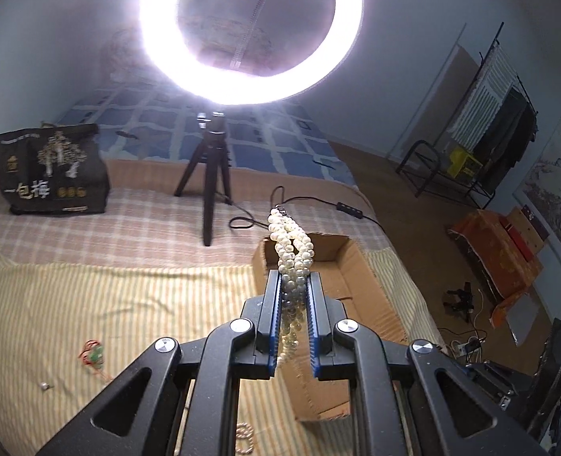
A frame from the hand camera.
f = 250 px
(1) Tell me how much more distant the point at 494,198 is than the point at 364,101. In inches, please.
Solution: 22.3 inches.
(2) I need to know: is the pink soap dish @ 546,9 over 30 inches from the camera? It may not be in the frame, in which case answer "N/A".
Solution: N/A
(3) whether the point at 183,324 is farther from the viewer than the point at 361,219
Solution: No.
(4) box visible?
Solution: Yes.
